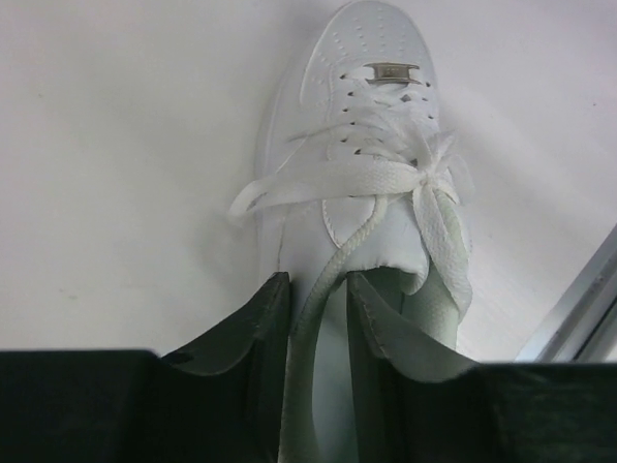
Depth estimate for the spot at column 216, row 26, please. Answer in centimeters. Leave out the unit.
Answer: 27.6
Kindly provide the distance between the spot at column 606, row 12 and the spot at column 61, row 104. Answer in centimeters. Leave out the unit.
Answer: 43.2
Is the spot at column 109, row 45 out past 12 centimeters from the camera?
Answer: Yes.
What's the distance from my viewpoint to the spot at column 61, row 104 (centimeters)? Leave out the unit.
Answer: 24.2
